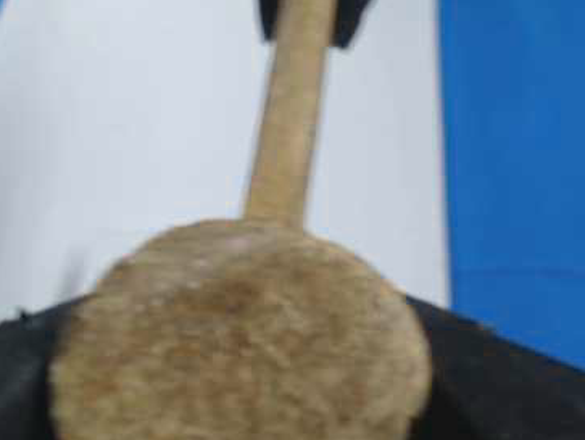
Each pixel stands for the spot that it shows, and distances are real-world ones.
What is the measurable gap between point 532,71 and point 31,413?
0.410m

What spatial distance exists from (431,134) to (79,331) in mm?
353

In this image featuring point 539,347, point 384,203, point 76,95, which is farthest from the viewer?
point 76,95

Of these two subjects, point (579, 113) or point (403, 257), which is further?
point (579, 113)

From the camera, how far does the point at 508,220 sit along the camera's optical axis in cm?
42.0

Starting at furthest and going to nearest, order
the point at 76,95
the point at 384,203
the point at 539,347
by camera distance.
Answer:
the point at 76,95 → the point at 384,203 → the point at 539,347

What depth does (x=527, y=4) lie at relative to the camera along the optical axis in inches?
20.67

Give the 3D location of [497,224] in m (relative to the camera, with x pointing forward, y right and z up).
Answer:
(0.417, 0.082, -0.002)

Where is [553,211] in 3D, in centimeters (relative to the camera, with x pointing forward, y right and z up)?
(42.3, 10.6, 0.3)

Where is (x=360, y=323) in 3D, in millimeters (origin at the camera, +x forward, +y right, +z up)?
(112, 7, -11)

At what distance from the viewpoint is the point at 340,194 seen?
16.71 inches

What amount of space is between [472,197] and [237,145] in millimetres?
102

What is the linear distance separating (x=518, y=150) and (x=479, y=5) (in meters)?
0.108

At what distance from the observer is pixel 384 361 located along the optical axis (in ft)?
0.356

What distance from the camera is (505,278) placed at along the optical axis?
0.398 m

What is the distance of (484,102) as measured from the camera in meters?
0.471

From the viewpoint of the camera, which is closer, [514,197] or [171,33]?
[514,197]

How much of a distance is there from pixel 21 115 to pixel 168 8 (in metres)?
0.102

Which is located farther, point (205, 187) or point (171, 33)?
point (171, 33)

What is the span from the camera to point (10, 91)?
47.7 cm

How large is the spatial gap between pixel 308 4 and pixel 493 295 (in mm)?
198

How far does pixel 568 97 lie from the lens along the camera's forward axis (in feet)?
1.555

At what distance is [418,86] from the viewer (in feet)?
1.557
